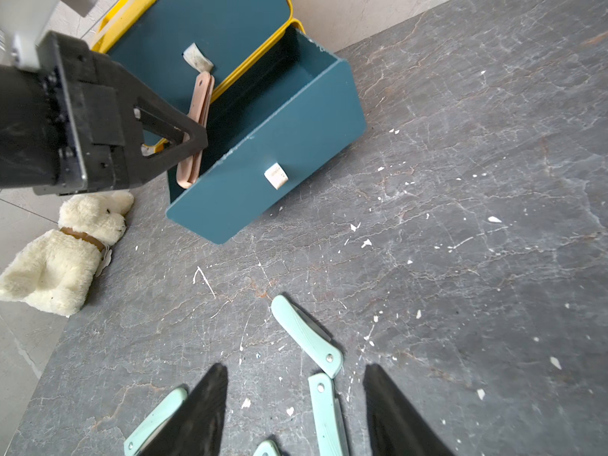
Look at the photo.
distance gripper fingertips→the open drawer located at (303,130)? Give it in centimeters. Round it. Reply in plain English.

Measured at the fingertips, my distance to the open drawer located at (303,130) is 19 cm.

